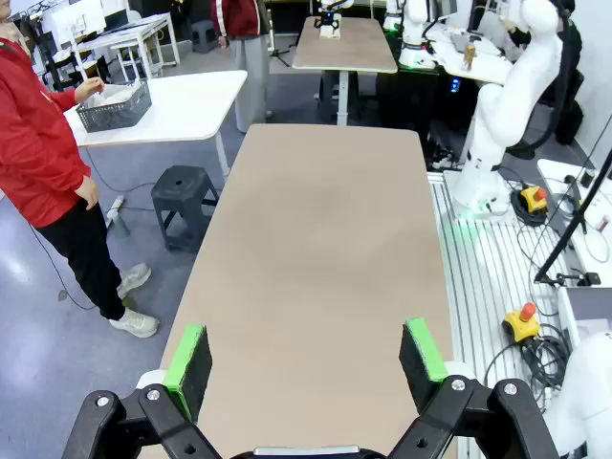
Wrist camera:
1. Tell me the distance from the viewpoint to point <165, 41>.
That's 424 cm.
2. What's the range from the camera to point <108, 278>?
134 cm or so.
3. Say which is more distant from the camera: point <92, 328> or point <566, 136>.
Point <566, 136>.
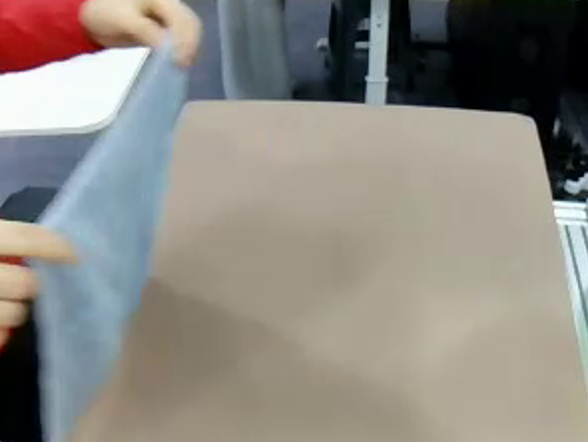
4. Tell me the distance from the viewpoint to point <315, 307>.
That's 88 cm.
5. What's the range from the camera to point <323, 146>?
113 cm or so.
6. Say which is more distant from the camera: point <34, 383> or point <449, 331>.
Point <34, 383>.
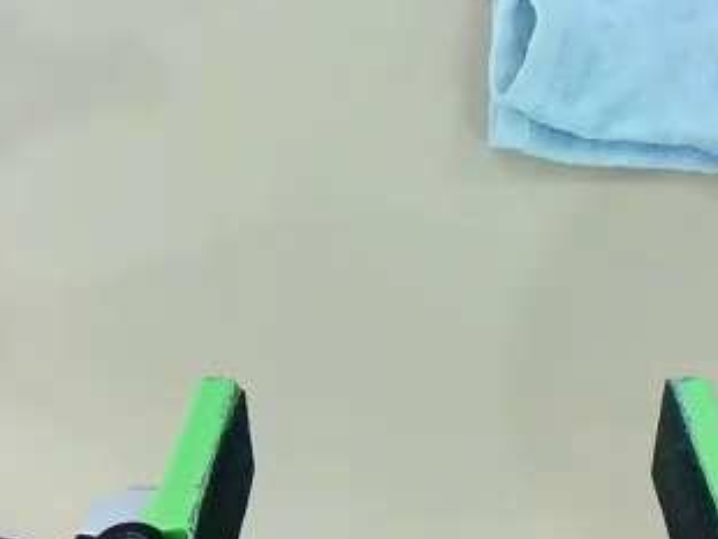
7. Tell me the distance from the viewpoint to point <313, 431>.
That's 48 cm.
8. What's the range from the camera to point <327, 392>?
48 cm or so.
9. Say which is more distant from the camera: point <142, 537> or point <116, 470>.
Point <116, 470>.
